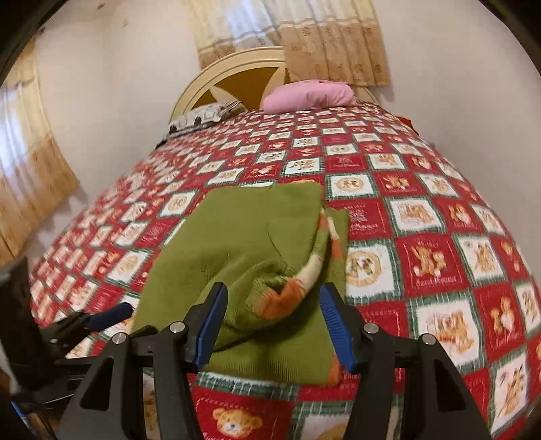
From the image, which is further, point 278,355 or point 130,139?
point 130,139

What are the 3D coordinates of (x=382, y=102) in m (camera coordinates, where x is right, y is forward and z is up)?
(0.945, 1.331, 1.122)

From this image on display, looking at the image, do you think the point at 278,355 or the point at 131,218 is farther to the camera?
the point at 131,218

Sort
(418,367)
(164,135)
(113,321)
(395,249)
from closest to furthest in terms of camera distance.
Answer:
(418,367) → (113,321) → (395,249) → (164,135)

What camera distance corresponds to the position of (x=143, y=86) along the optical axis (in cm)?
139.8

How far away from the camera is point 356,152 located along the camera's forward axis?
1.403 feet

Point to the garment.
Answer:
(243, 230)

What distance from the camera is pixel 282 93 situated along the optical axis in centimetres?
104.0

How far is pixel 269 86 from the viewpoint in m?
1.344

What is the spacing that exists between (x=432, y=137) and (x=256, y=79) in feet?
5.373

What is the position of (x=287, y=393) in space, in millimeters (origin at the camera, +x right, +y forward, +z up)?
(11, 114, -114)

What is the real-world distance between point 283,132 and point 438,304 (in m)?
0.746

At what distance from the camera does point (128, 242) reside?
0.344 meters

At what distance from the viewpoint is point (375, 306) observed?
15.6 centimetres

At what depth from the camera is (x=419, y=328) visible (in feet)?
0.415

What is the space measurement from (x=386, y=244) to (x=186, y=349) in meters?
0.219

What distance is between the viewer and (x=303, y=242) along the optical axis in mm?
207

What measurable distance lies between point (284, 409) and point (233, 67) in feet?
6.191
